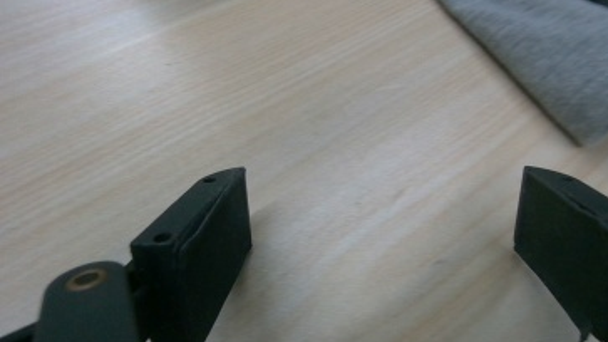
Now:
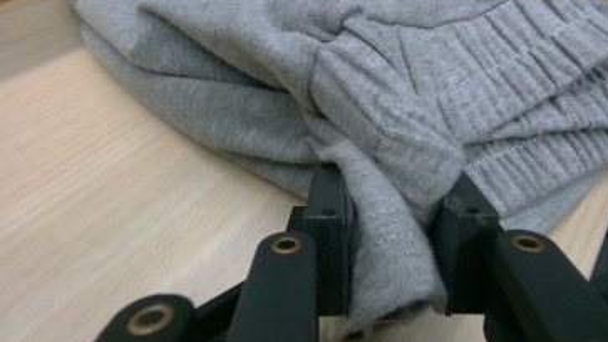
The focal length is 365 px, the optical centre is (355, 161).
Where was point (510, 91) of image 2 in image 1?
out of view
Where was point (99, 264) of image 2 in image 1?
[400, 89]
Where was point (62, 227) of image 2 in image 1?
[372, 63]
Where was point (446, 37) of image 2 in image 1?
out of view
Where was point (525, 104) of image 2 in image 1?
out of view
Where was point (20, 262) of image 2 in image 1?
[351, 79]
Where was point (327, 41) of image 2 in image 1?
out of view
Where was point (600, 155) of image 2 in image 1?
out of view
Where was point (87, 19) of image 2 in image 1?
out of view
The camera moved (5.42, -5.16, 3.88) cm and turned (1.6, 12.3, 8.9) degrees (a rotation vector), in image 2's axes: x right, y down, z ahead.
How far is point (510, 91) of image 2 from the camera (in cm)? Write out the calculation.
Same point in image 1: out of view, so can't triangulate
Depth by eye ≈ 11.4 cm
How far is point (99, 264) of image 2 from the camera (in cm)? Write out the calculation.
Same point in image 1: (400, 89)
Lens distortion: small
Without the rotation = (400, 89) rotated by (-1.6, -12.3, -8.9) degrees = (311, 100)
Disparity in x = 311 - 99 = 212 px
Pixels from centre = 311 - 355 = -44 px
Depth = (focal length · move right - pixels from centre · move ahead) / disparity = (365 · 5.42 - (-44) · 3.88) / 212 = (1978.3 - (-170.72)) / 212 = 2149.02 / 212 = 10.1 cm
